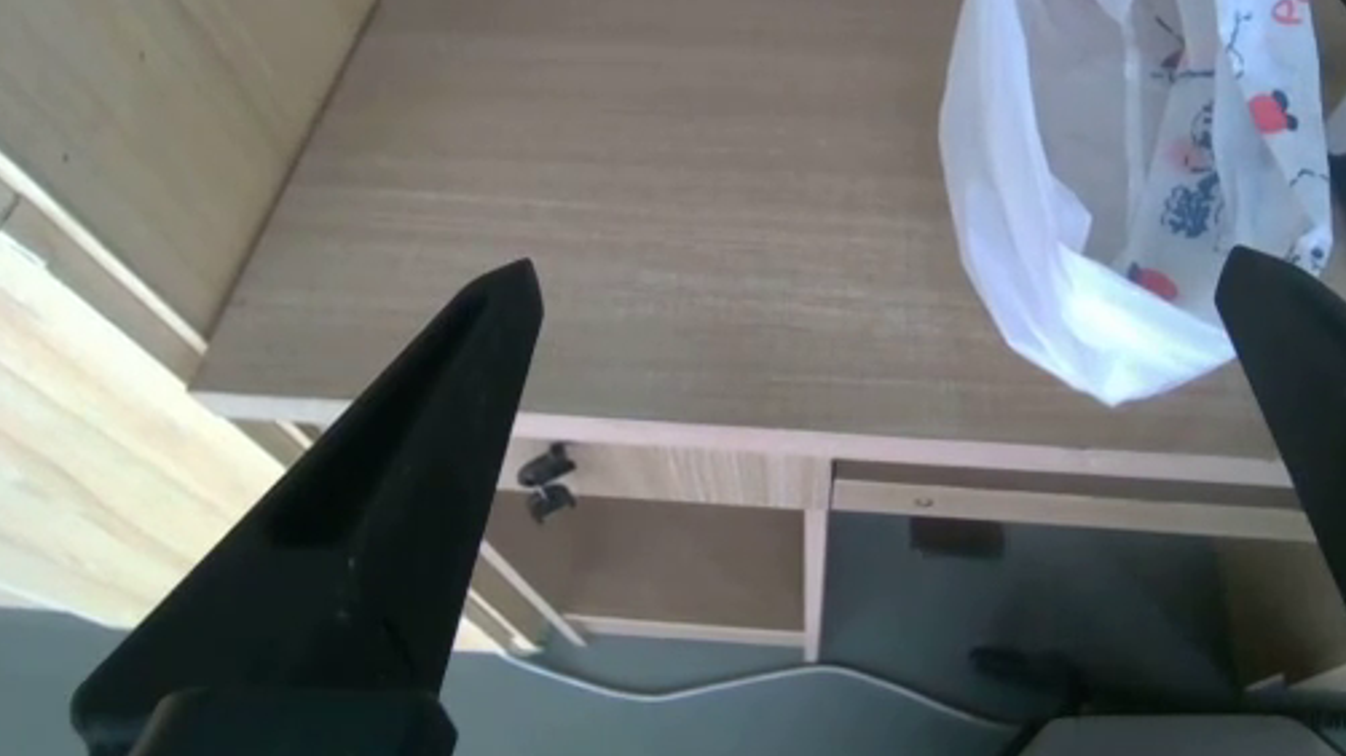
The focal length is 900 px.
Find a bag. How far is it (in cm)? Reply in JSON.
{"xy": [1130, 100], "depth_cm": 54.5}
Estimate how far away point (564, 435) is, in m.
0.444
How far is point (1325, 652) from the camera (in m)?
0.879
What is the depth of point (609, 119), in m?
0.536
